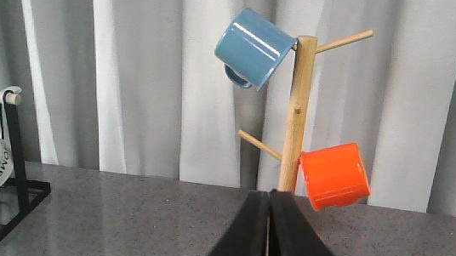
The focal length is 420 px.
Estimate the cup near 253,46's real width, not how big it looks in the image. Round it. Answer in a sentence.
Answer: Width-wise, the cup near 253,46 comes in at 7 cm.
